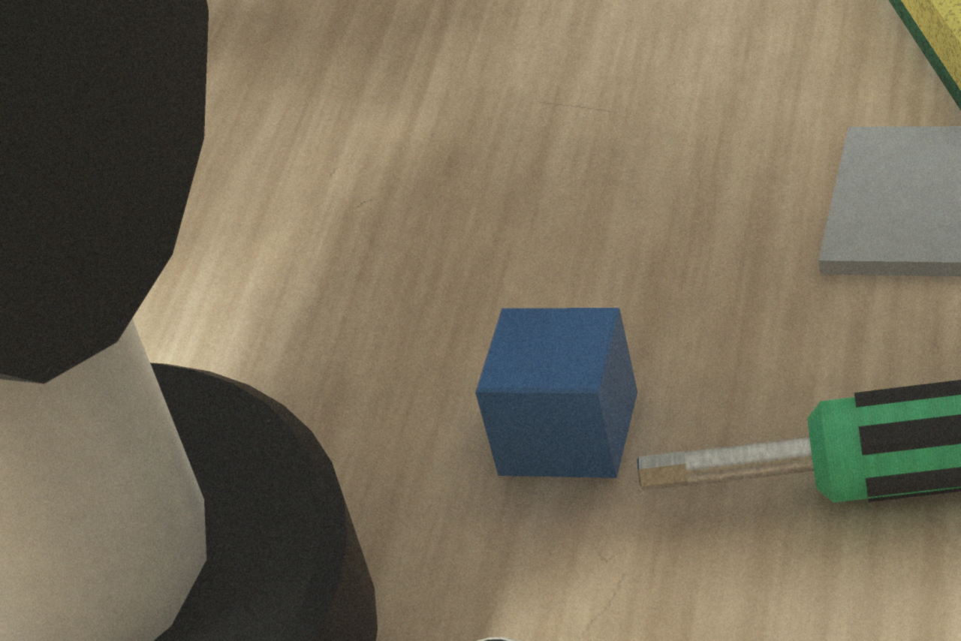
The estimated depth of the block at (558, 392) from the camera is 48.3 cm.
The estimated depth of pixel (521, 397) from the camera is 48.7 cm.
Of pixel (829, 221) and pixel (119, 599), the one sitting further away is pixel (829, 221).
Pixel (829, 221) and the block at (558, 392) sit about 9.5 cm from each other.
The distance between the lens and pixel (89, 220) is 37.4 cm.
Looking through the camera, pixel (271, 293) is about 56.9 cm away.
